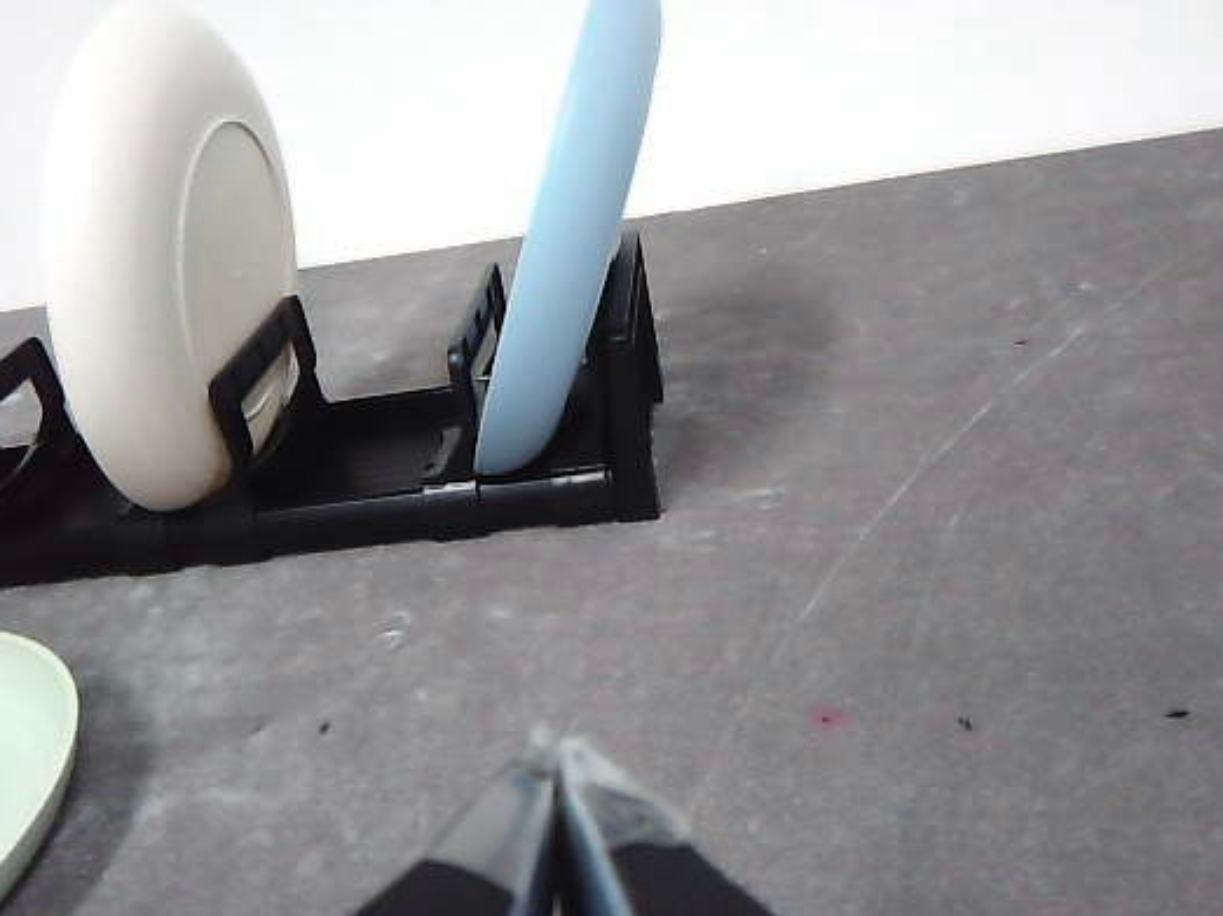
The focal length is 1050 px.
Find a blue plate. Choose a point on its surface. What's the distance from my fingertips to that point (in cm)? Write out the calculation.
Where the fingertips would meet: pixel (559, 762), depth: about 13.4 cm
Blue plate: pixel (596, 146), depth: about 32.3 cm
Forward = object depth - fingertip depth = 32.3 - 13.4 = 18.9 cm
Right of the fingertips: about 1.1 cm
Down from the fingertips: about -15.2 cm
Distance = sqrt(forward^2 + right^2 + down^2) = sqrt(18.9^2 + 1.1^2 + (-15.2)^2) = 24.3 cm
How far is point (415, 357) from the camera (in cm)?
61.1
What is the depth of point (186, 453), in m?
0.415
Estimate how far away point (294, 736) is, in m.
0.344
